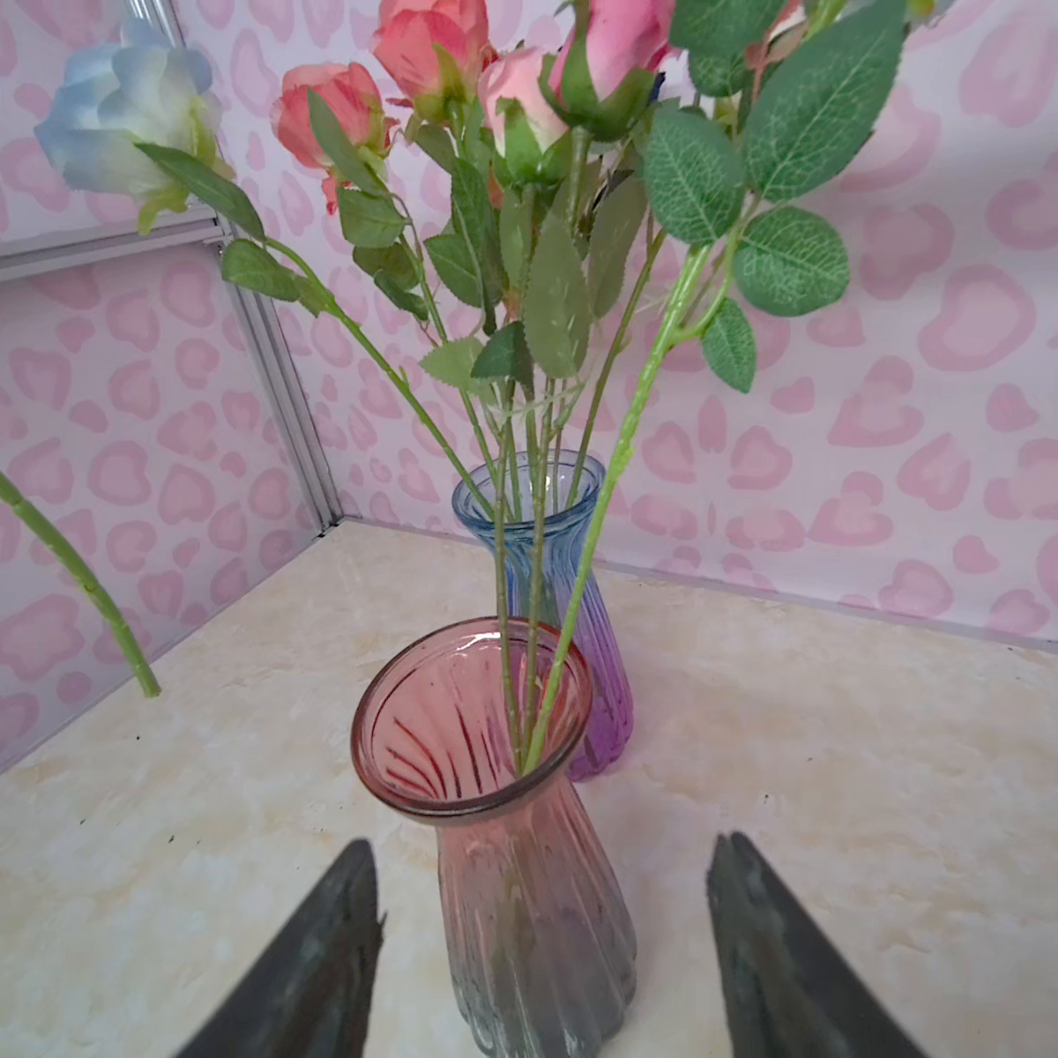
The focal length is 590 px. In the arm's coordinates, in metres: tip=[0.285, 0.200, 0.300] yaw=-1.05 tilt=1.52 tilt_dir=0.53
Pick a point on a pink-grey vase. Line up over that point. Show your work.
Pink-grey vase: pixel (525, 917)
Spot straight below the gripper: below the image
Gap right in the image ~ -0.034 m
Gap up in the image ~ 0.090 m
Image right, in the arm's axes = (cos(yaw), sin(yaw)) = (cos(-1.05), sin(-1.05)) = (0.498, -0.867)
Image up, in the arm's axes = (-sin(yaw), cos(yaw)) = (0.867, 0.498)
Move = gap right * image right + gap up * image up = -0.034 * (0.498, -0.867) + 0.090 * (0.867, 0.498) = (0.061, 0.074) m
New position = tip + move = (0.285, 0.200) + (0.061, 0.074) = (0.346, 0.274) m
Length of the move = sqrt(0.061**2 + 0.074**2) = 0.096 m
Lined up before moving (within 0.02 m)? 0.096 >= 0.02, so no
